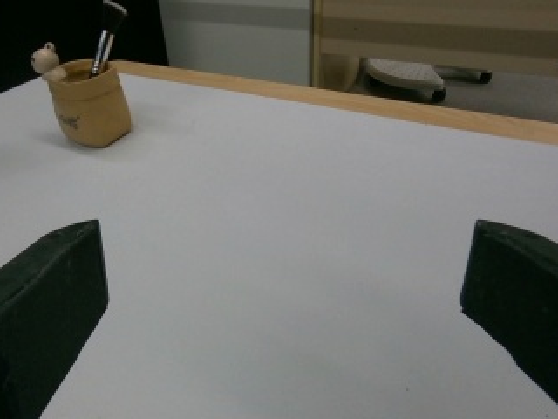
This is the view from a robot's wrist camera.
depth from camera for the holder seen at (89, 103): 0.38 metres
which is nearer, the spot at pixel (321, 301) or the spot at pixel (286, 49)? the spot at pixel (321, 301)
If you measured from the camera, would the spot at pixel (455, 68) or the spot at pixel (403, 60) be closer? the spot at pixel (403, 60)
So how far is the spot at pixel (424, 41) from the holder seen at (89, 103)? 1.28 metres
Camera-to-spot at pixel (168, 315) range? 0.24 metres
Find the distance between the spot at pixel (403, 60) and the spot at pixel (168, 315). 1.42 metres
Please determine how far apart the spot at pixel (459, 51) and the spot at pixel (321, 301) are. 1.35 metres
